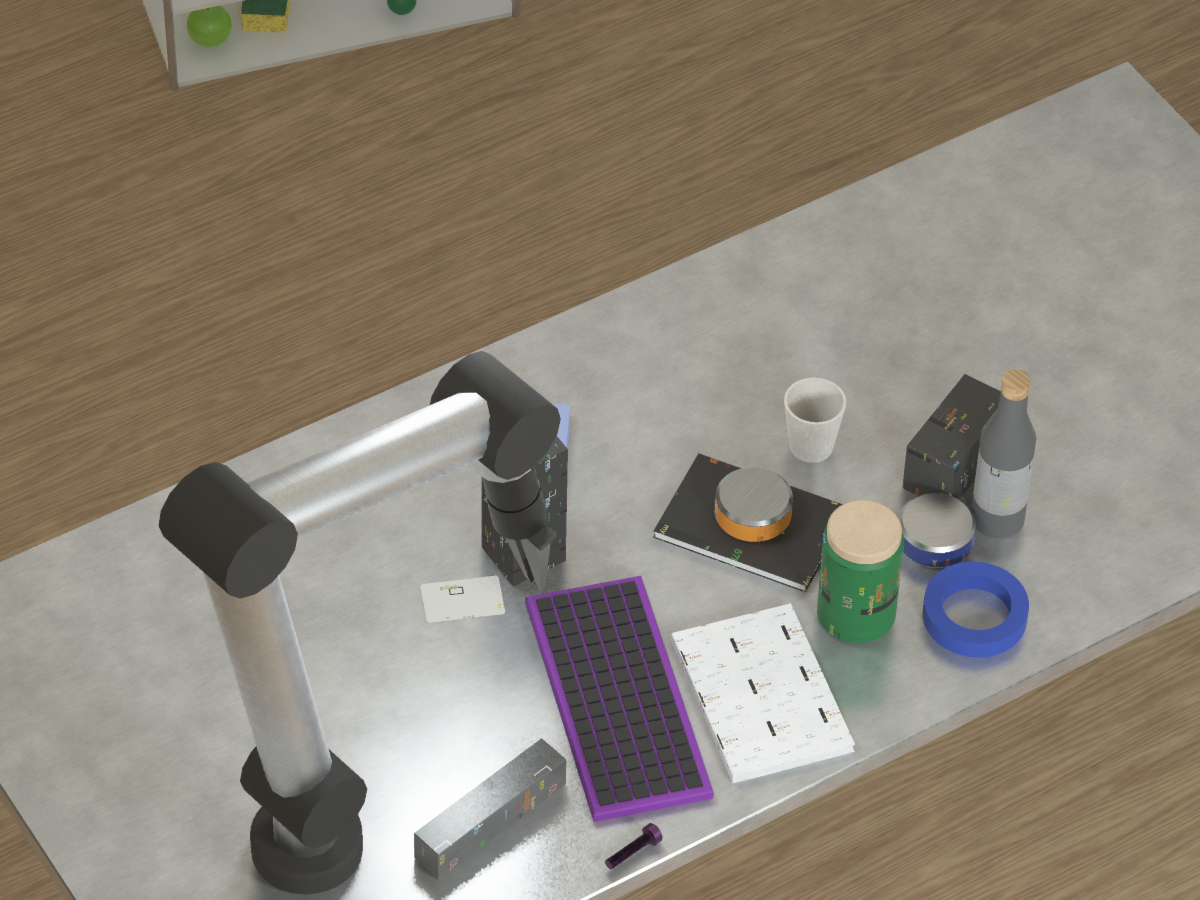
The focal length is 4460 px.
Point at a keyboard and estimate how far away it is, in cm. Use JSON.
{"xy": [618, 699], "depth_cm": 475.1}
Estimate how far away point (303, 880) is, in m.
4.578
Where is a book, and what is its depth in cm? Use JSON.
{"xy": [762, 693], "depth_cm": 476.5}
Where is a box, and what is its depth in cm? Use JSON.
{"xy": [950, 441], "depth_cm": 491.9}
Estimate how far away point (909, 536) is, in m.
4.883
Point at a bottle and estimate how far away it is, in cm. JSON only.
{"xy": [1005, 461], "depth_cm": 482.8}
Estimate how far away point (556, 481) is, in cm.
478.0
